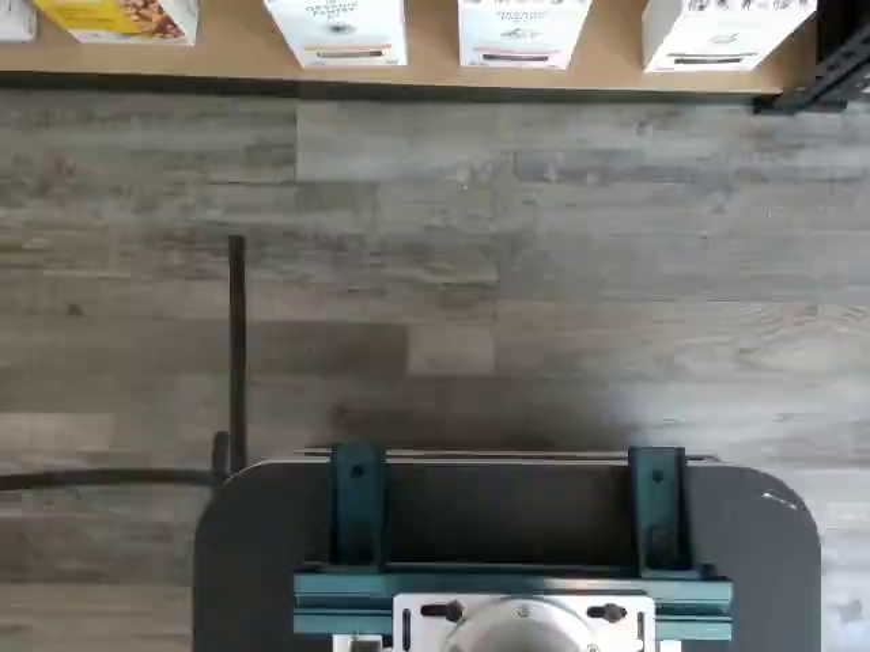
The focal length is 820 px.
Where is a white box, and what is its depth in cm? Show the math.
Position in the image: (689, 34)
Edge pixels: (643, 35), (787, 35)
Span in the image = 787 - 643 = 144 px
Physical span ≈ 14.7 cm
Depth = focal length * physical span / span in the image = 820 * 14.7 / 144 = 83.7 cm
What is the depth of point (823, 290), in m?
0.986
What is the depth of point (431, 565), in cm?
64.2
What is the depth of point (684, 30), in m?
0.788
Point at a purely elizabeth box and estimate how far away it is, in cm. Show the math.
Position in the image: (328, 33)
Edge pixels: (282, 33), (404, 33)
Span in the image = 404 - 282 = 122 px
Physical span ≈ 12.2 cm
Depth = focal length * physical span / span in the image = 820 * 12.2 / 122 = 82.0 cm
